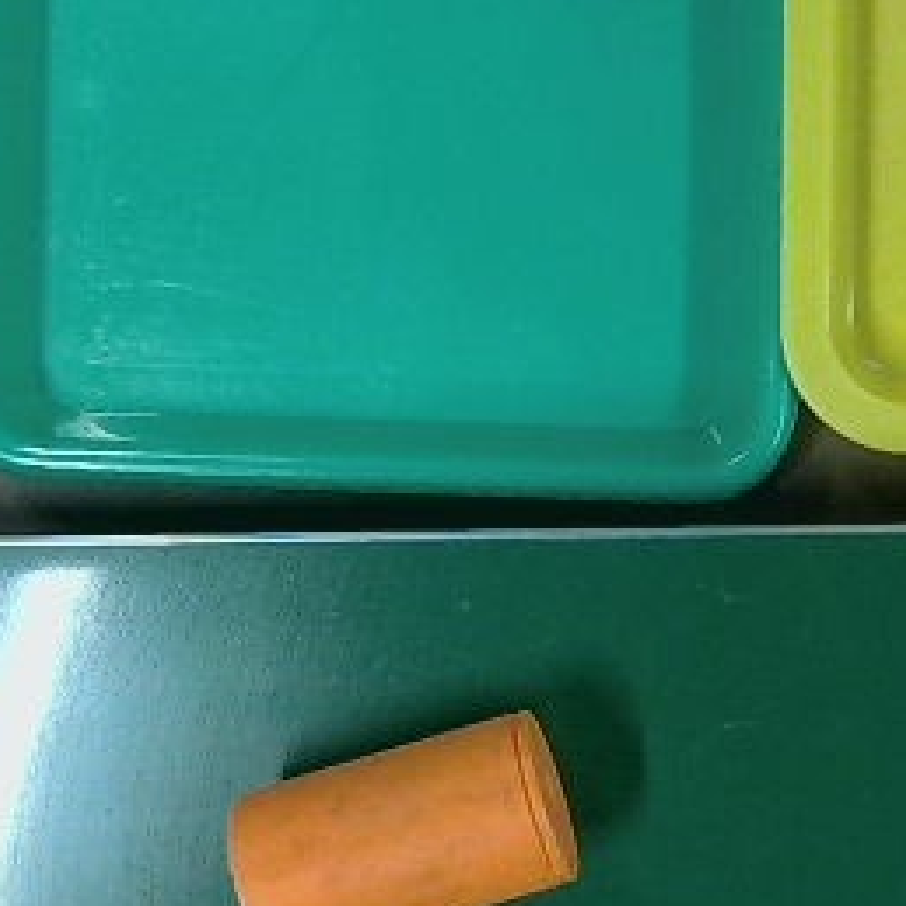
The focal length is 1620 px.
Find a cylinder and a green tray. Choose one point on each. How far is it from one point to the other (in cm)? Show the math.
Cylinder: pixel (453, 823), depth ≈ 42.1 cm
Green tray: pixel (369, 61), depth ≈ 49.7 cm
Offset across the image ≈ 22.2 cm
Depth offset = 49.7 − 42.1 = 7.6 cm
Total distance = √(offset across the image² + depth offset²) = √(22.2² + 7.6²) = 23.5 cm
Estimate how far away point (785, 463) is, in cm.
50.1
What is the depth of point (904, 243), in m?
0.497
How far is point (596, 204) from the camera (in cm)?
49.8
